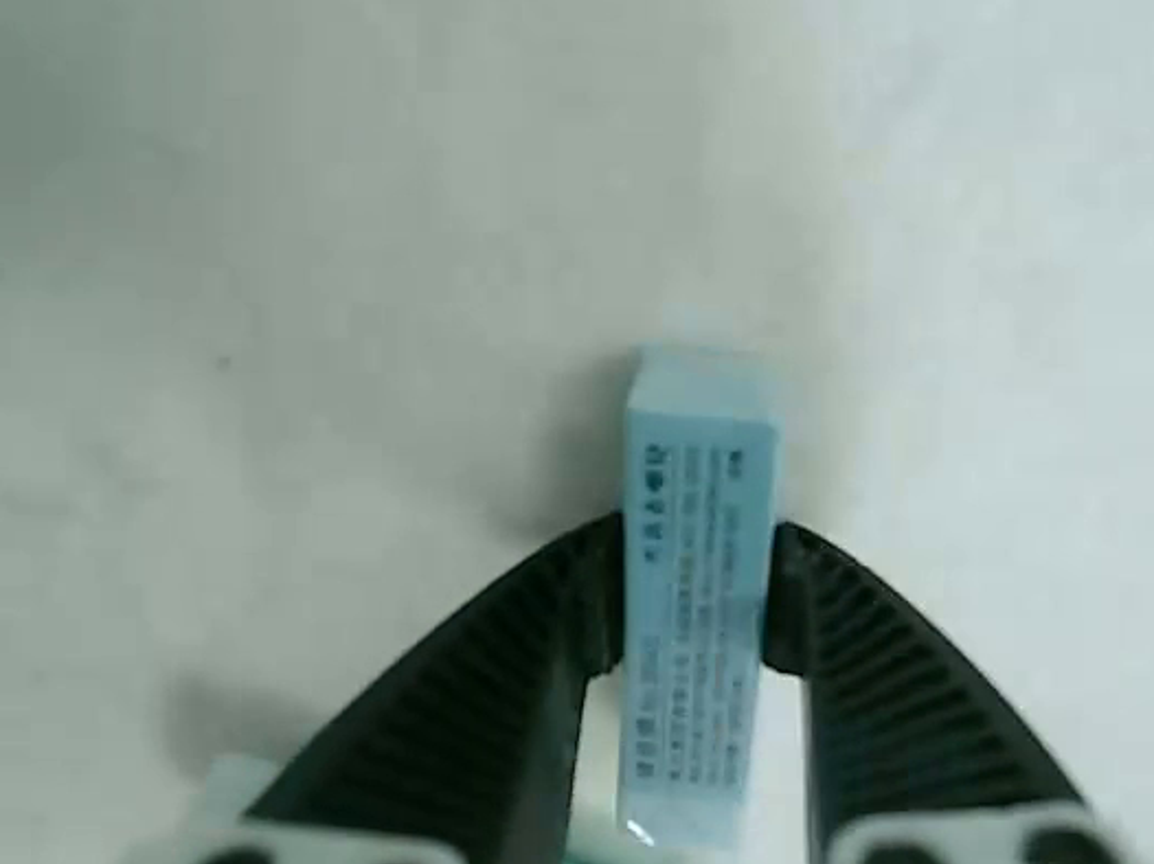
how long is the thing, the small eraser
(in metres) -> 0.075 metres
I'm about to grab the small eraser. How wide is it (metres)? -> 0.018 metres
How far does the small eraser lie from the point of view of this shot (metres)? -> 0.120 metres
